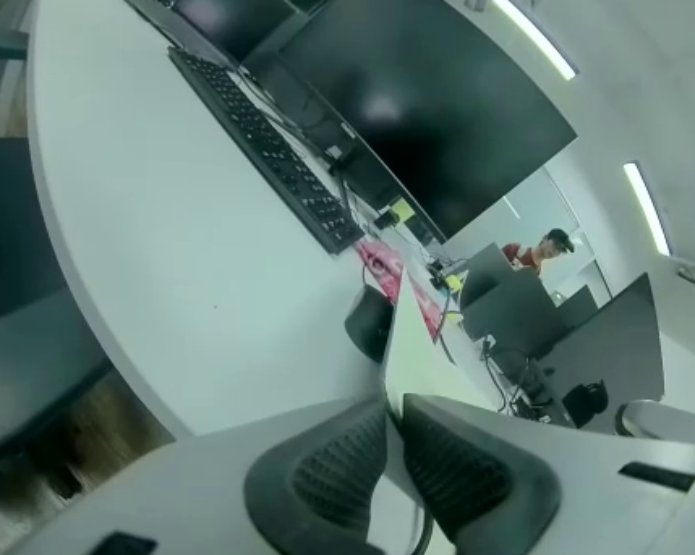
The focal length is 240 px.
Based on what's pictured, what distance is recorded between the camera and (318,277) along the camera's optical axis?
0.242 meters

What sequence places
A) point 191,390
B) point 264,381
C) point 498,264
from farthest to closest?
point 498,264 > point 264,381 > point 191,390

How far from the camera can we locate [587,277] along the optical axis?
275.6 cm

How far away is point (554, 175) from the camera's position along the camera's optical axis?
8.010ft

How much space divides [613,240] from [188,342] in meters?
4.697

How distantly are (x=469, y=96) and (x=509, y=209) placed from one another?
10.111 ft

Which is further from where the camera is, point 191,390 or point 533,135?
point 533,135

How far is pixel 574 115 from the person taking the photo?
2.075m

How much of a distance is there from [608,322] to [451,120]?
60.5 centimetres

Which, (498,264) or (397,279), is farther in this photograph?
(498,264)

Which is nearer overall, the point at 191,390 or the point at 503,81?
the point at 191,390

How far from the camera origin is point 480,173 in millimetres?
413

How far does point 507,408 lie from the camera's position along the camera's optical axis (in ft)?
1.561

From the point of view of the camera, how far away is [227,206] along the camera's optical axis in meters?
0.199

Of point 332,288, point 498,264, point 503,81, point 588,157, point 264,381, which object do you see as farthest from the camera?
point 588,157

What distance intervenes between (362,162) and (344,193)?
14.7cm

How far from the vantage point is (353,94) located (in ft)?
1.521

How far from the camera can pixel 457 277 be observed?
579 mm

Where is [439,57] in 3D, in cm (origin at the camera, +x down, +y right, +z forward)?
(-46.0, 17.0, 37.9)

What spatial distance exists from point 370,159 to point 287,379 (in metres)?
0.474

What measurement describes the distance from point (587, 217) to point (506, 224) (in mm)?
1346

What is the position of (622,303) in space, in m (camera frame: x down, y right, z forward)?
(0.066, 0.643, 0.360)

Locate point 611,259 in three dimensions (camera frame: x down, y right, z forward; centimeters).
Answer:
(-27.6, 405.7, 248.6)
